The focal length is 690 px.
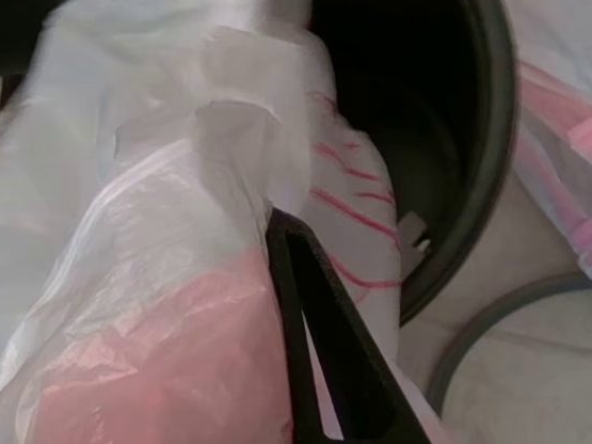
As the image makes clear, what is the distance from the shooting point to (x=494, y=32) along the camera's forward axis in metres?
0.296

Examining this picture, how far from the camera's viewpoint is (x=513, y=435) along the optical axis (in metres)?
0.528

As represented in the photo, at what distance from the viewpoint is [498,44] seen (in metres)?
0.296

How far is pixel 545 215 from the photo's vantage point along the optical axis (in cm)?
52.2

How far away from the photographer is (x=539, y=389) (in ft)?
1.722

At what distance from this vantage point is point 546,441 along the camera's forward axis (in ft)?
1.711

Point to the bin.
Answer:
(432, 115)

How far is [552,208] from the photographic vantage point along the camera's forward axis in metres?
0.501

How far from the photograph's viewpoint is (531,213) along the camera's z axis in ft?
1.745
